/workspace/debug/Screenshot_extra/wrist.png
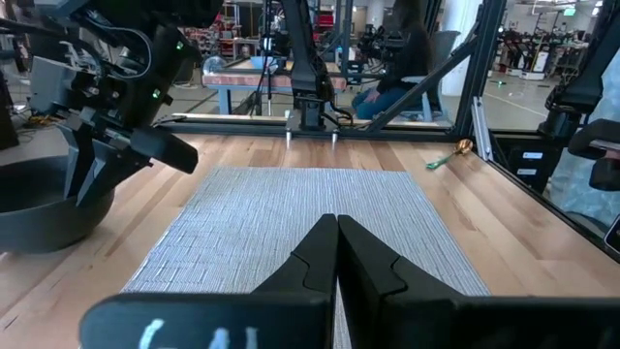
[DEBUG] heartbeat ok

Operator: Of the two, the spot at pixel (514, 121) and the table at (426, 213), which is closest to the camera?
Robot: table at (426, 213)
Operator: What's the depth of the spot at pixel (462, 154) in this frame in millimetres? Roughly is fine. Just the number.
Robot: 690
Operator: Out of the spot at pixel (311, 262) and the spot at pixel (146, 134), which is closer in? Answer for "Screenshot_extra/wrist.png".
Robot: spot at pixel (311, 262)
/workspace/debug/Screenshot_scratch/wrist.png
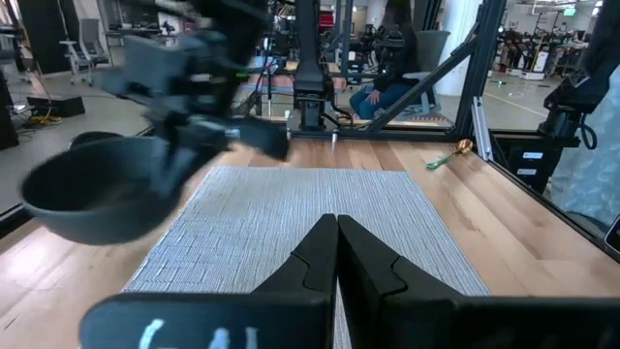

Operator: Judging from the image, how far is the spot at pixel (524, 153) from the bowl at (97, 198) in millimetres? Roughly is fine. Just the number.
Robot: 869
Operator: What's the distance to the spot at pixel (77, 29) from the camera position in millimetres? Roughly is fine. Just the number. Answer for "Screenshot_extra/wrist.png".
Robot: 293
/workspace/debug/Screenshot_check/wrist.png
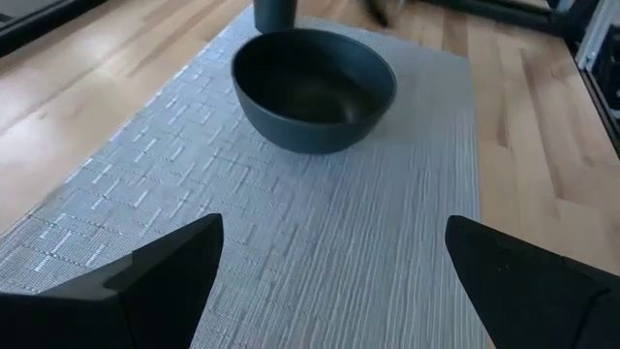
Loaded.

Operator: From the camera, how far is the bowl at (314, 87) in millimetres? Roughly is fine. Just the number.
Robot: 357
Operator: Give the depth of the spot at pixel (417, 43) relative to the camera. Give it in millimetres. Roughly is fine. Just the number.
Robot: 504
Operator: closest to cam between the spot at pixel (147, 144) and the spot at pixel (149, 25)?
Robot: spot at pixel (147, 144)
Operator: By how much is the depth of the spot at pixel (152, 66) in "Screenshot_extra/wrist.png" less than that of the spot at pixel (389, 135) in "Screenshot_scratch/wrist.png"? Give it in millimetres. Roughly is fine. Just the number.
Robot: 434
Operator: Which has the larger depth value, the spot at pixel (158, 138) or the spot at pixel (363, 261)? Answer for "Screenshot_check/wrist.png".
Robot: spot at pixel (158, 138)
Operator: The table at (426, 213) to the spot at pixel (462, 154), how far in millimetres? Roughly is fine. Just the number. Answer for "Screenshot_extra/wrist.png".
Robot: 307
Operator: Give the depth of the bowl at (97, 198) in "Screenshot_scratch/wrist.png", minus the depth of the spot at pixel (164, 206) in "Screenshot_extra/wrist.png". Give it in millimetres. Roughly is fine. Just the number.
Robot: -115
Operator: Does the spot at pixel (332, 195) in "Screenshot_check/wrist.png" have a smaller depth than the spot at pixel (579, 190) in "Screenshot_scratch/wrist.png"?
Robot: Yes.
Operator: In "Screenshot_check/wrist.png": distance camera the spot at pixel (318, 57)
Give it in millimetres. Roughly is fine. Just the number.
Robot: 345
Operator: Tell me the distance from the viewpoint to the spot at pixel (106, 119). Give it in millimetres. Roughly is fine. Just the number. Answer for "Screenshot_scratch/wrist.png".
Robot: 3618
